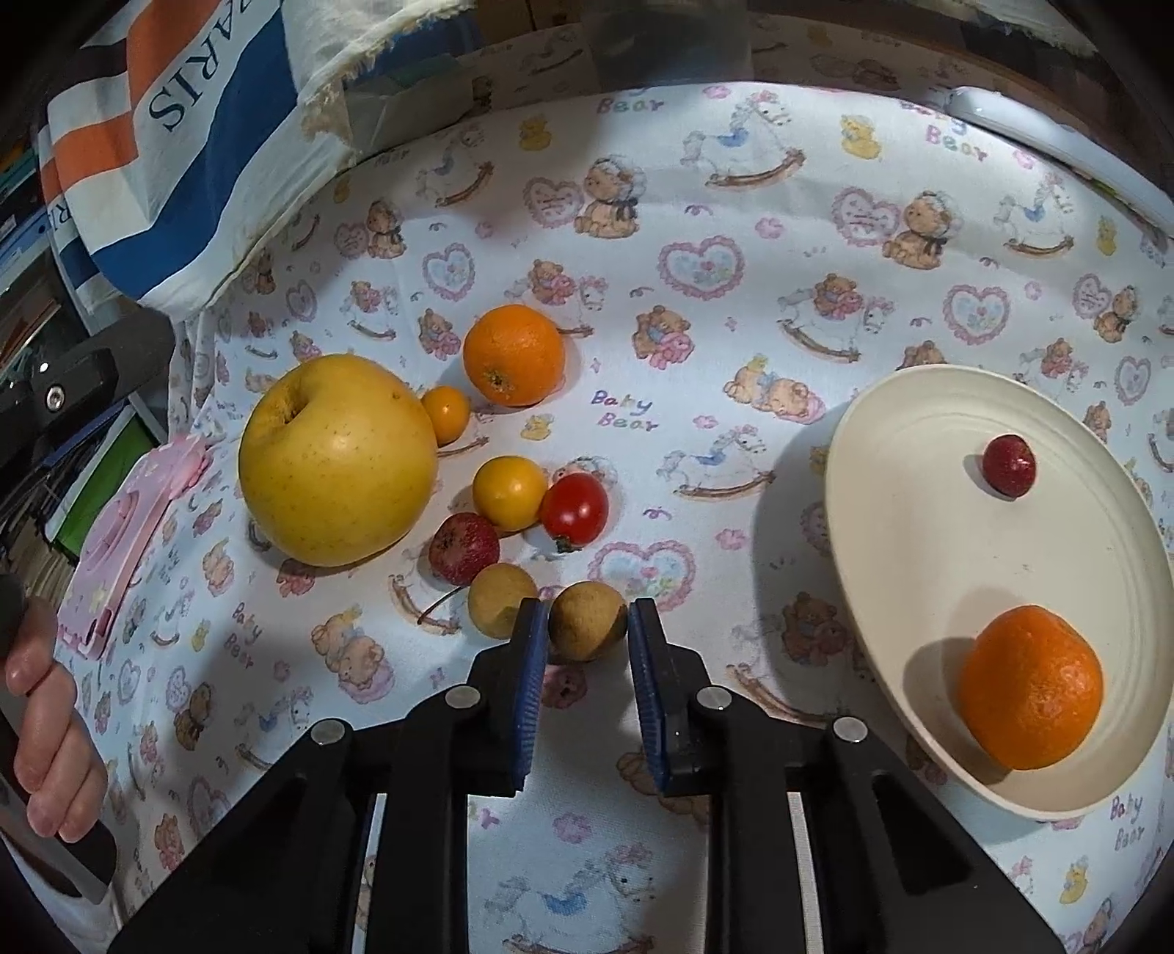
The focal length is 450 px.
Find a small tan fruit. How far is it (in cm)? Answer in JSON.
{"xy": [588, 620], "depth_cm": 11.9}
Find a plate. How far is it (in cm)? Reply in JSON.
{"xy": [918, 588], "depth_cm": 11.9}
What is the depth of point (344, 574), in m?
0.18
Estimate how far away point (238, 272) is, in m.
0.18
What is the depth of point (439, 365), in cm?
26.0
